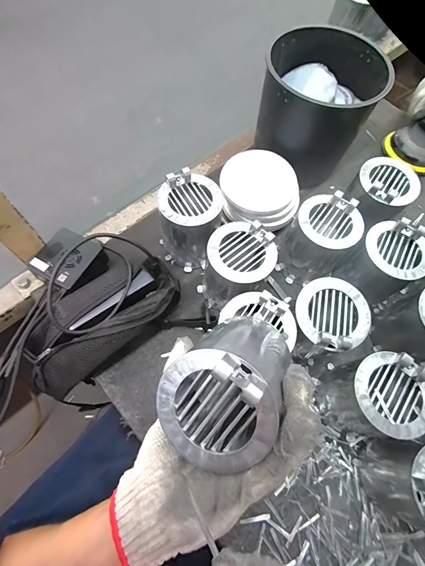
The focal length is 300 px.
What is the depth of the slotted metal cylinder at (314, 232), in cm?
45.0
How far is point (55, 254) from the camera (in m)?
0.412
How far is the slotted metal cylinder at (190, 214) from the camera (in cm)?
45.0
